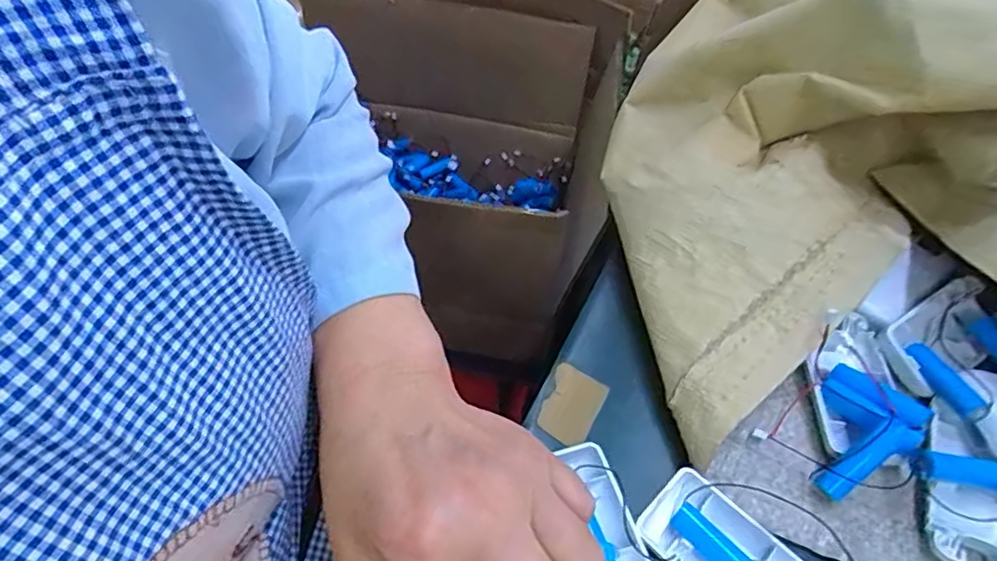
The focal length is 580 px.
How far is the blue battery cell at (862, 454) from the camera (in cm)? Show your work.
Edge pixels: (823, 494), (919, 430)
Actual span ≈ 5.7 cm
Span in the image = sqrt((919 - 823)^2 + (494 - 430)^2) = 115 px
Distance = focal length * actual span / span in the image = 580 * 5.7 / 115 = 28.7 cm
